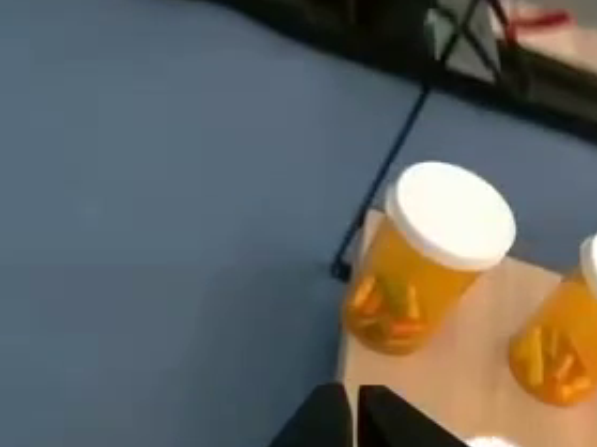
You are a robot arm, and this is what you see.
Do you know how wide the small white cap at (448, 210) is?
44 mm.
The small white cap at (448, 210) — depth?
235 mm.
